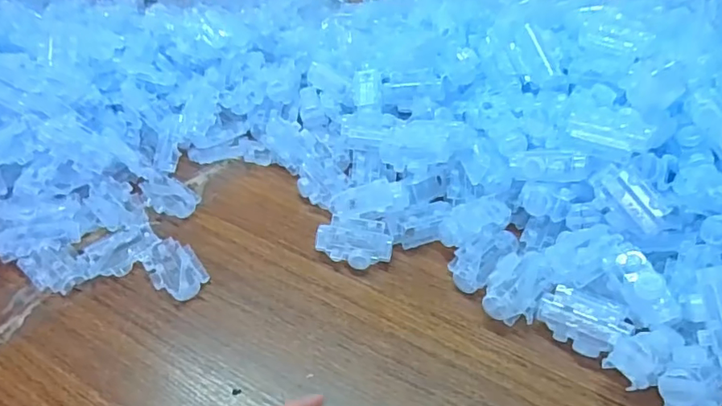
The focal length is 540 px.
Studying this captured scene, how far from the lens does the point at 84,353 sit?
41.5 centimetres

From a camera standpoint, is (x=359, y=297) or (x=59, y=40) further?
(x=59, y=40)

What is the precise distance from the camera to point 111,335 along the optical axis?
16.82 inches

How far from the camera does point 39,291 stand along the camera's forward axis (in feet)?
1.509

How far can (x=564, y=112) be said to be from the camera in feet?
1.725

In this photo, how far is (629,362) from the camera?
0.370 metres

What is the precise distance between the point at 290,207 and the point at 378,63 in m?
0.210

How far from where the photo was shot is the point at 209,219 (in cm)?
54.0

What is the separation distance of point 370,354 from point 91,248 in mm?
276

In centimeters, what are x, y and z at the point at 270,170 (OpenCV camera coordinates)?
(-10.1, -3.5, 60.2)

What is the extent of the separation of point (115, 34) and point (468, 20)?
42.1cm

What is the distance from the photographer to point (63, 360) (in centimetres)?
40.9

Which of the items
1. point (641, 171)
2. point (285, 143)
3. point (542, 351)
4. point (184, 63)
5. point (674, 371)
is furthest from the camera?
point (184, 63)

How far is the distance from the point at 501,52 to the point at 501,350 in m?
0.327

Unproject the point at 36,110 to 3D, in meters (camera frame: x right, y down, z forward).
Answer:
(-0.337, -0.095, 0.566)

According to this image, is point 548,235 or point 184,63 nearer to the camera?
point 548,235

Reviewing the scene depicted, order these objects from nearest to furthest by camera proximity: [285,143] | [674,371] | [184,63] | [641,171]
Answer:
[674,371] → [641,171] → [285,143] → [184,63]

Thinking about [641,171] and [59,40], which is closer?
[641,171]

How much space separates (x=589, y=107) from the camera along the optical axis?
51.4 centimetres

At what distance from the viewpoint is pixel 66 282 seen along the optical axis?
460 millimetres

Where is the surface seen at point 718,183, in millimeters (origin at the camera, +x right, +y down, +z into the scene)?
(288, -15, 443)

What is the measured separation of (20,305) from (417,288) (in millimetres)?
342

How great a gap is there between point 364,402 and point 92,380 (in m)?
0.206
